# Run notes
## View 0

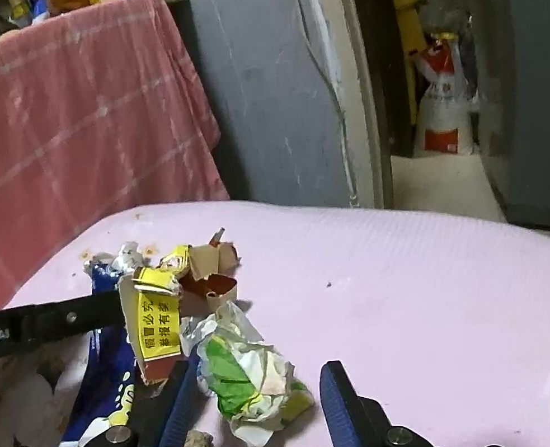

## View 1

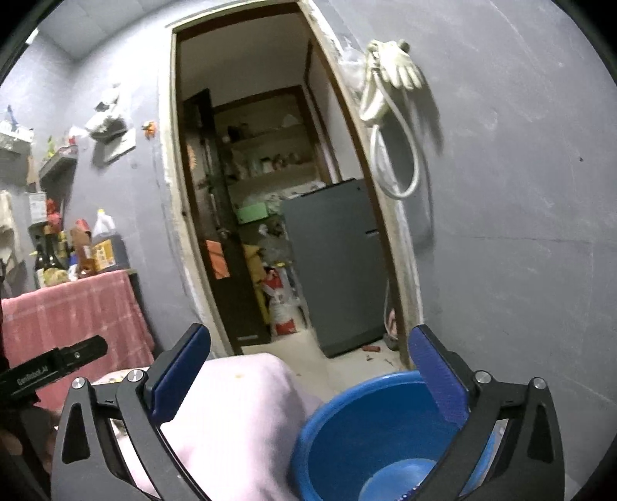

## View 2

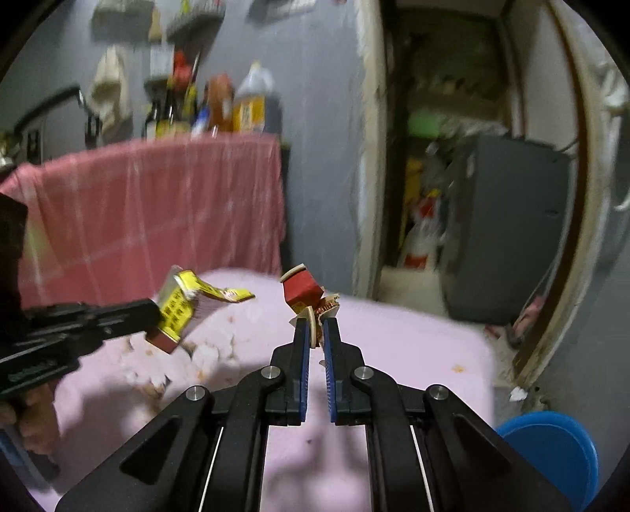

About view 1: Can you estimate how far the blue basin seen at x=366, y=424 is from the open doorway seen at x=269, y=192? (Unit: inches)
75.2 inches.
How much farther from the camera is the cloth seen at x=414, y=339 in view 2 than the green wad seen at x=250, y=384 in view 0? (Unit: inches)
5.6 inches.
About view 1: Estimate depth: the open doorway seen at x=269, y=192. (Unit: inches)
78.4 inches.
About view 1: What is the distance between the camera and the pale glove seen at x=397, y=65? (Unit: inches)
18.0 inches.
